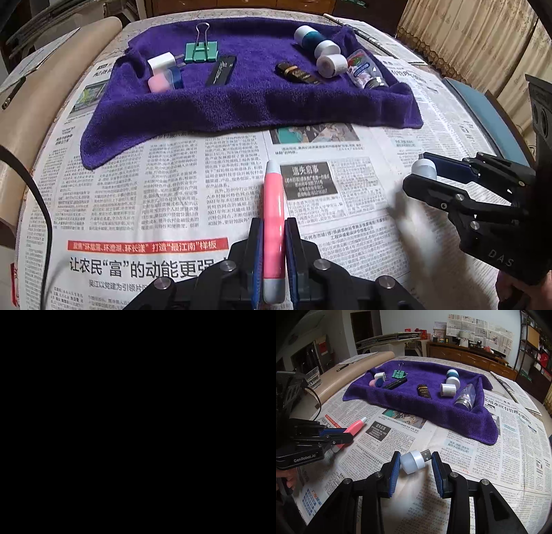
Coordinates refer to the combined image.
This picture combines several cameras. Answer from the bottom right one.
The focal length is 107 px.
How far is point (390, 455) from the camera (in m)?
0.150
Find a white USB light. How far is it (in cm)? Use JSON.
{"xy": [414, 461], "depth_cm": 11.2}
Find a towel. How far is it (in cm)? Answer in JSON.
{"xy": [431, 413], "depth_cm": 17.6}
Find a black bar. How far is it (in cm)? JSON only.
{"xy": [395, 383], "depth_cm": 25.8}
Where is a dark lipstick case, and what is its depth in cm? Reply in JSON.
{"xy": [424, 391], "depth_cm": 22.6}
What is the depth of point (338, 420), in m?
0.204
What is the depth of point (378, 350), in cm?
121.6
